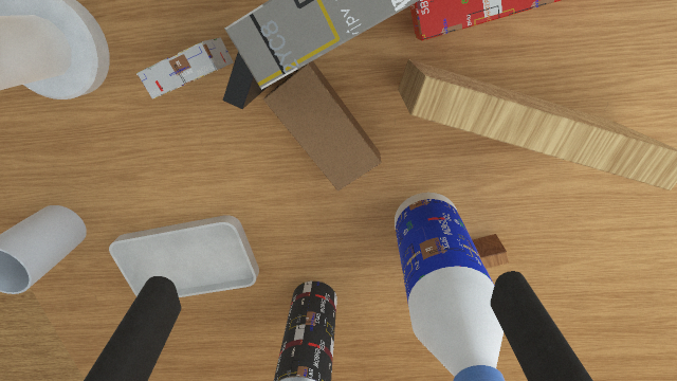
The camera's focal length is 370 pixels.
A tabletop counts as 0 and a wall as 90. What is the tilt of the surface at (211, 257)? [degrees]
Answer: 0
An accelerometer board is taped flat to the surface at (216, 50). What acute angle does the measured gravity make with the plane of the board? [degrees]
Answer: 0
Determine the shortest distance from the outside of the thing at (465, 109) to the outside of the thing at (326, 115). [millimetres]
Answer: 47
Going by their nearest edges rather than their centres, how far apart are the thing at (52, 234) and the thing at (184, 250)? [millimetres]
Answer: 34
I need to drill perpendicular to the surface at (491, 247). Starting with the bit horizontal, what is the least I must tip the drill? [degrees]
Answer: 0
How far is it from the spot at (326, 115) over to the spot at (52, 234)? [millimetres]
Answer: 306
